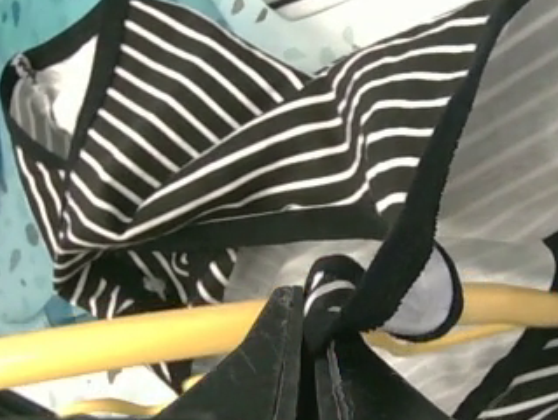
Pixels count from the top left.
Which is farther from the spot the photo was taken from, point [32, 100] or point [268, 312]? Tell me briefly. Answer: Depth comparison of point [32, 100] and point [268, 312]: the farther is point [32, 100].
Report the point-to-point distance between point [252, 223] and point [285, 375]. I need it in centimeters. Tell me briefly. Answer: Point [252, 223] and point [285, 375] are 17cm apart.
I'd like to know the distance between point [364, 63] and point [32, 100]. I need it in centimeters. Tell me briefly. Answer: The distance of point [364, 63] from point [32, 100] is about 19cm.
